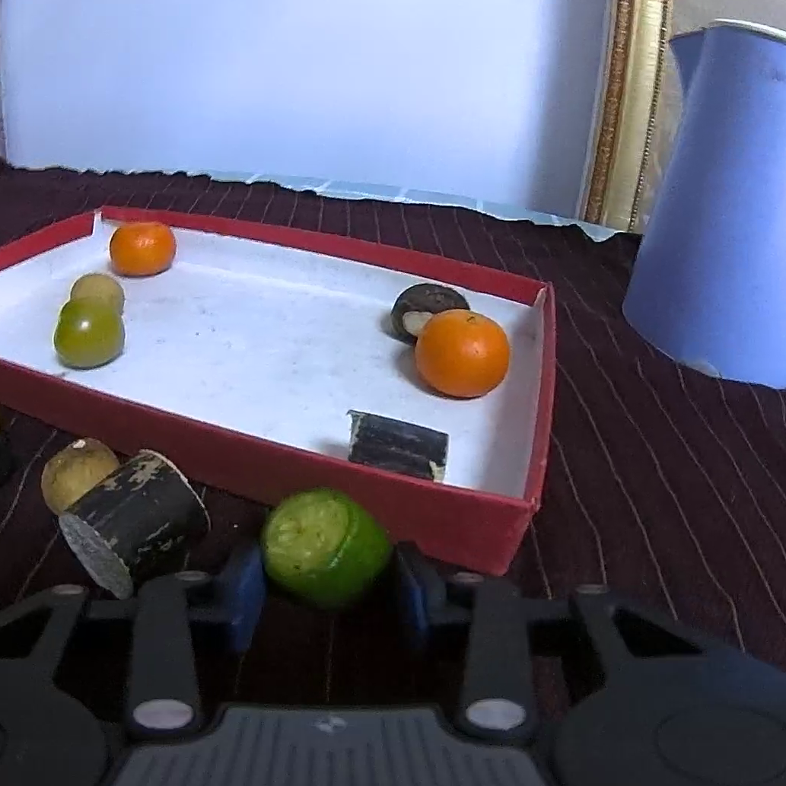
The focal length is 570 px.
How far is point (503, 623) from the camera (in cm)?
7.7
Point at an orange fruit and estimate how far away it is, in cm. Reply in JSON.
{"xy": [461, 351], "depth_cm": 23.5}
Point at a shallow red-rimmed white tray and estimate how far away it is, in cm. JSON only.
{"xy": [254, 344], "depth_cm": 28.0}
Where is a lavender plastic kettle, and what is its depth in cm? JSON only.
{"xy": [736, 286], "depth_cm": 27.1}
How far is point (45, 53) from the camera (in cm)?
90.1
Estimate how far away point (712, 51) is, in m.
0.23
